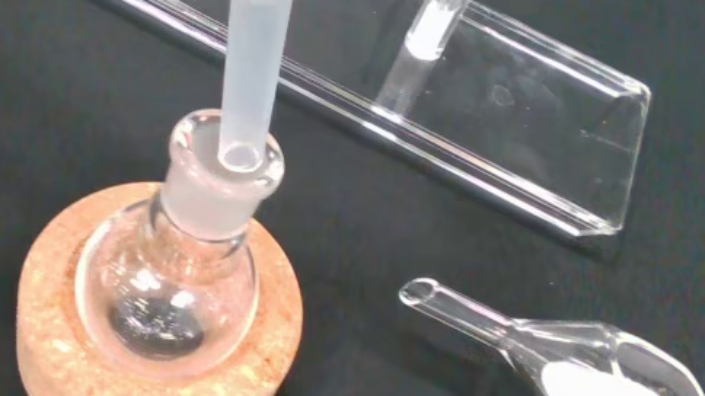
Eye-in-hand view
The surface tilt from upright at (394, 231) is 90 degrees.
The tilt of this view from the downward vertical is 42 degrees.
